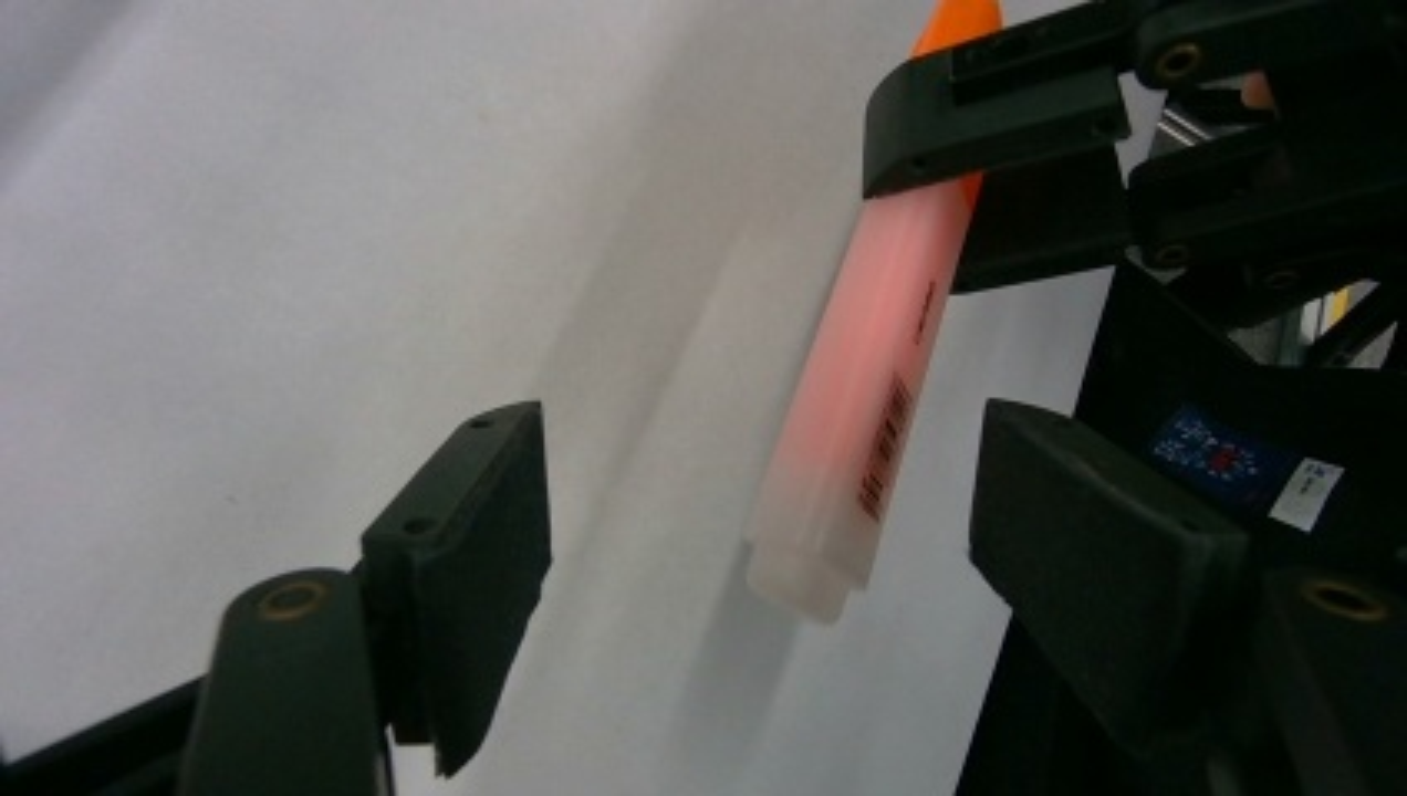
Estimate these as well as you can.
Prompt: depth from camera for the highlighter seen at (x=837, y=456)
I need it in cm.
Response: 10.8 cm

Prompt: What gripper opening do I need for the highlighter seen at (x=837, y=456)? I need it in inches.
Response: 0.7 in

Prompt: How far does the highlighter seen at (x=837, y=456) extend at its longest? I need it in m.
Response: 0.070 m

